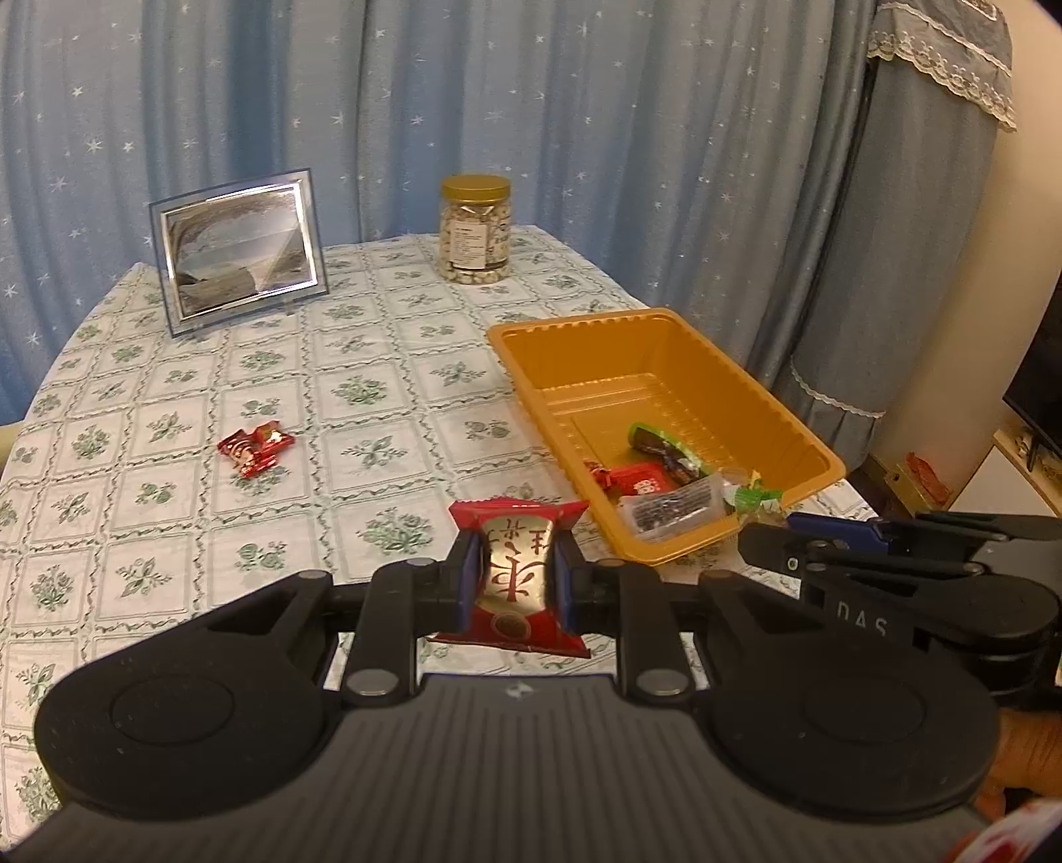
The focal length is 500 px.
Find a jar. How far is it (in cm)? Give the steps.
Location: (473, 220)
Edge pixels: (439, 229), (509, 229)
Size in the image = 509 - 439 = 70 px
Actual size ≈ 9.4 cm
Distance = focal length * actual size / size in the image = 500 * 9.4 / 70 = 67.1 cm
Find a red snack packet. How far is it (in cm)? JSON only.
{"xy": [514, 615], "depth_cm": 13.1}
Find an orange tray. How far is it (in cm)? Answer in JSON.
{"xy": [588, 376], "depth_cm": 49.8}
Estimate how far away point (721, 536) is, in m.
0.278
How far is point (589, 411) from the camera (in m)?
0.465
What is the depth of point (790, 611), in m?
0.076
